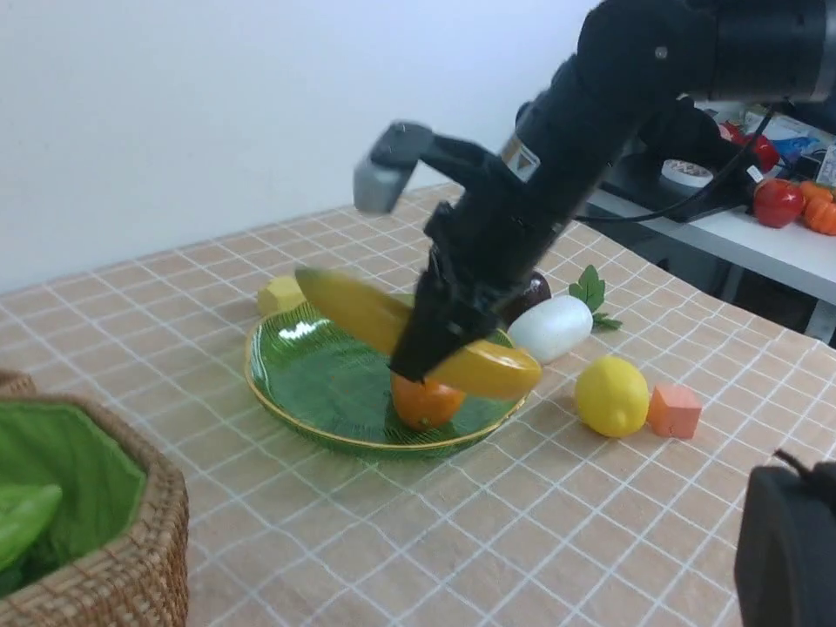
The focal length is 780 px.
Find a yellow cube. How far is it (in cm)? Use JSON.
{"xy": [281, 294], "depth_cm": 75.6}
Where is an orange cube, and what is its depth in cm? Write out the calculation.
Pixel: (676, 409)
Edges: (671, 437), (679, 385)
Size in the image = √((679 - 671)² + (437 - 385)²) = 53 px
Real size ≈ 5.0 cm
Depth = focal length · real size / size in the image = 780 · 5.0 / 53 = 73.6 cm
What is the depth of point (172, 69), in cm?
79.2
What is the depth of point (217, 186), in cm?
90.0
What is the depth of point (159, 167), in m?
0.832
